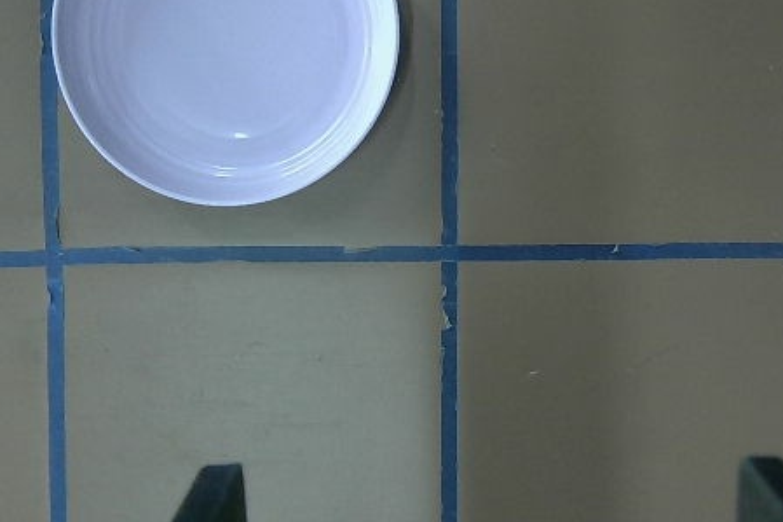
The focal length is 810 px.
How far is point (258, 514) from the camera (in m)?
0.506
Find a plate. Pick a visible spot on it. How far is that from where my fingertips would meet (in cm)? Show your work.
Where the fingertips would meet: pixel (486, 480), depth ≈ 16.0 cm
Plate: pixel (227, 21), depth ≈ 49.3 cm
Ahead = object depth − fingertip depth = 49.3 − 16.0 = 33.3 cm
Right of the fingertips ≈ -13.2 cm
Down from the fingertips ≈ -16.0 cm
Distance = √(ahead² + right² + down²) = √(33.3² + (-13.2)² + (-16.0)²) = 39.2 cm
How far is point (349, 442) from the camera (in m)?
0.504
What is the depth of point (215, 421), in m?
0.504
